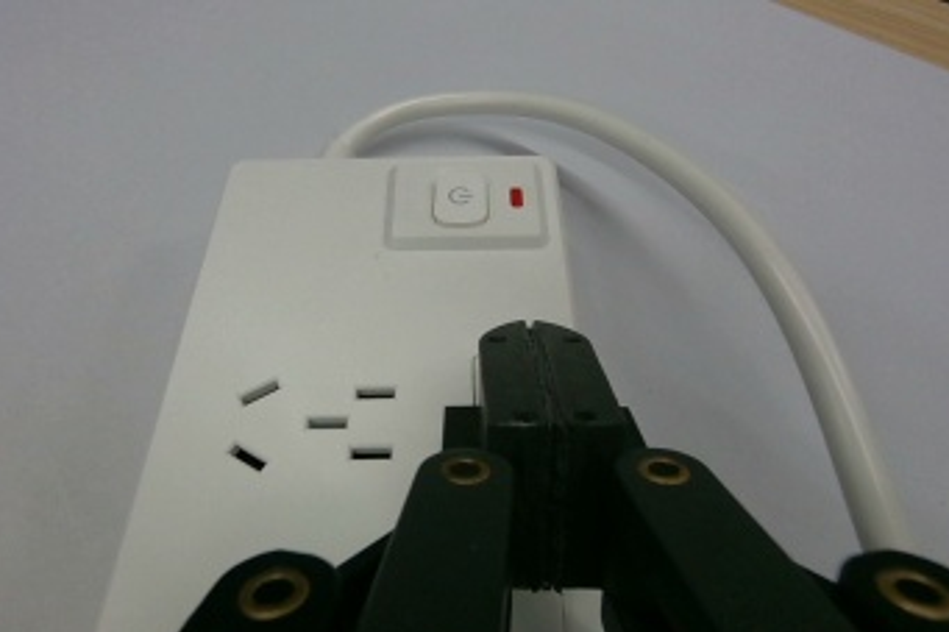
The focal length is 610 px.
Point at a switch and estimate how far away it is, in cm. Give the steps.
Pixel: (463, 207)
Edges: (432, 199), (485, 199)
Span in pixels = 485 - 432 = 53 px
Physical span ≈ 1.3 cm
Distance = focal length × physical span / span in pixels = 610 × 1.3 / 53 = 15.0 cm
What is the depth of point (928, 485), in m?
0.136
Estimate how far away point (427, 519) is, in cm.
6.3
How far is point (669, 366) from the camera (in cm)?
15.3
